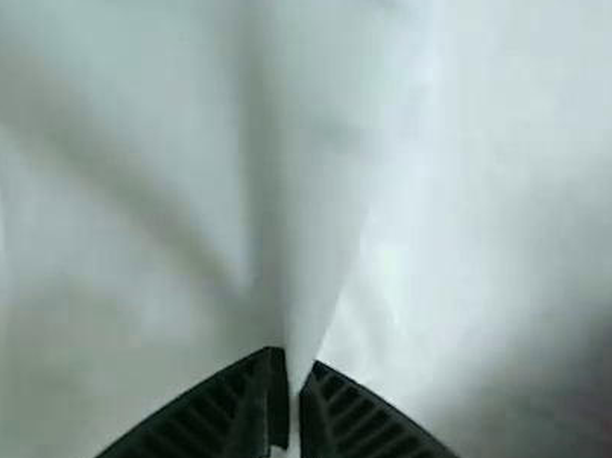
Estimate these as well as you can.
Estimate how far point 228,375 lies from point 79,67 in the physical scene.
8 cm.

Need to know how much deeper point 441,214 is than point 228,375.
5 cm.

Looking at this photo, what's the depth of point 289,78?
16 cm.

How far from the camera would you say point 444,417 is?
19 cm.

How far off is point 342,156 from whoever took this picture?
16 cm.

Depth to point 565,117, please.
17 cm.

